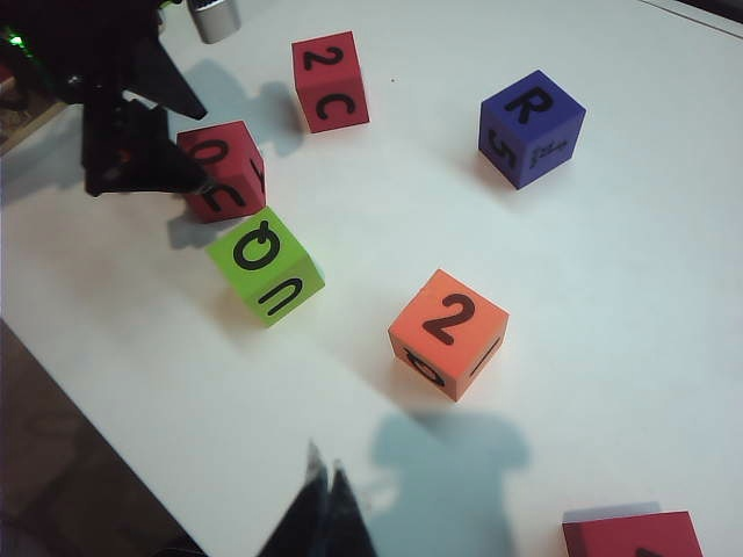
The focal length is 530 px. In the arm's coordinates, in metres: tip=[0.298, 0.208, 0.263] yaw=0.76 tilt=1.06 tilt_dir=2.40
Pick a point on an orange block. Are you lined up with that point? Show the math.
Orange block: pixel (447, 333)
Spot straight below the gripper: (414, 542)
Offset right in the picture ≈ 0.024 m
Offset up in the picture ≈ 0.104 m
Picture right, in the arm's axes = (cos(yaw), sin(yaw)) = (cos(0.76), sin(0.76)) = (0.725, 0.689)
Picture up, in the arm's axes = (-sin(yaw), cos(yaw)) = (-0.689, 0.725)
Move = offset right * picture right + offset up * picture up = 0.024 * (0.725, 0.689) + 0.104 * (-0.689, 0.725) = (-0.054, 0.092) m
New position = tip + move = (0.298, 0.208) + (-0.054, 0.092) = (0.244, 0.300) m
Length of the move = sqrt((-0.054)^2 + 0.092^2) = 0.107 m
Lined up (within 0.02 m)? 0.107 >= 0.02, so no
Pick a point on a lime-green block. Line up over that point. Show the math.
Lime-green block: pixel (259, 255)
Spot straight below the gripper: (414, 542)
Offset right in the picture ≈ -0.095 m
Offset up in the picture ≈ 0.162 m
Picture right, in the arm's axes = (cos(yaw), sin(yaw)) = (cos(0.76), sin(0.76)) = (0.725, 0.689)
Picture up, in the arm's axes = (-sin(yaw), cos(yaw)) = (-0.689, 0.725)
Move = offset right * picture right + offset up * picture up = -0.095 * (0.725, 0.689) + 0.162 * (-0.689, 0.725) = (-0.180, 0.052) m
New position = tip + move = (0.298, 0.208) + (-0.180, 0.052) = (0.118, 0.260) m
Length of the move = sqrt((-0.180)^2 + 0.052^2) = 0.187 m
Lined up already (within 0.02 m)? 0.187 >= 0.02, so no
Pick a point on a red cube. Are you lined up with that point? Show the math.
Red cube: pixel (329, 84)
Spot straight below the gripper: (414, 542)
Offset right in the picture ≈ -0.057 m
Offset up in the picture ≈ 0.310 m
Picture right, in the arm's axes = (cos(yaw), sin(yaw)) = (cos(0.76), sin(0.76)) = (0.725, 0.689)
Picture up, in the arm's axes = (-sin(yaw), cos(yaw)) = (-0.689, 0.725)
Move = offset right * picture right + offset up * picture up = -0.057 * (0.725, 0.689) + 0.310 * (-0.689, 0.725) = (-0.255, 0.185) m
New position = tip + move = (0.298, 0.208) + (-0.255, 0.185) = (0.043, 0.393) m
Length of the move = sqrt((-0.255)^2 + 0.185^2) = 0.315 m
Lined up (within 0.02 m)? 0.315 >= 0.02, so no
